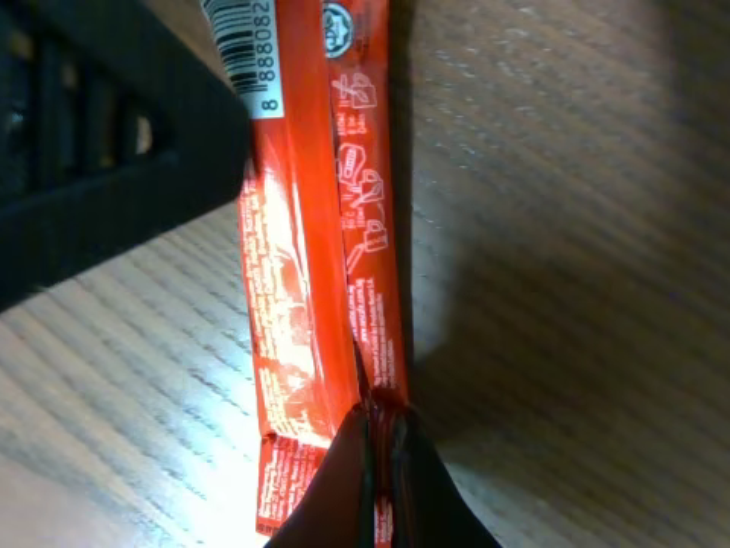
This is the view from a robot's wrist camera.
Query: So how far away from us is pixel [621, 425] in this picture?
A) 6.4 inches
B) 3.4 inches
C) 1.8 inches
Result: B)
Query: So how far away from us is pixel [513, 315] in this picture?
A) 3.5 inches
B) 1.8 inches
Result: A)
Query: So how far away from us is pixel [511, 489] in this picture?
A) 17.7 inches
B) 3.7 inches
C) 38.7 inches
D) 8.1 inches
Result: B)
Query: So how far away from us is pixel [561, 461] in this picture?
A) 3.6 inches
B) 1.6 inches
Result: A)
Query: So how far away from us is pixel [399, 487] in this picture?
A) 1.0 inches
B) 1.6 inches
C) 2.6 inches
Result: C)
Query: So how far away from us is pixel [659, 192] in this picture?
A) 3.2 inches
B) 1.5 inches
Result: A)
